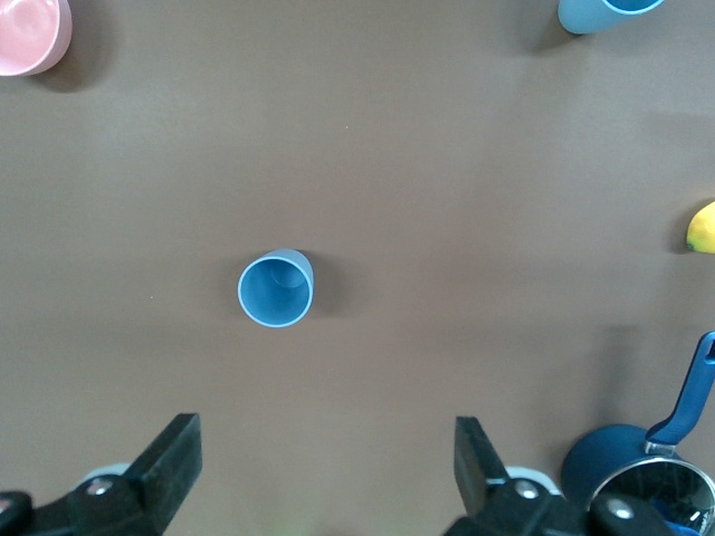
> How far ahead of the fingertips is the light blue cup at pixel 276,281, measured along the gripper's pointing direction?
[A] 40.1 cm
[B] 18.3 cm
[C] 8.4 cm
A
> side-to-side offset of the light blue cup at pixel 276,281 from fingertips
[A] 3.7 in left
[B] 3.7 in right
A
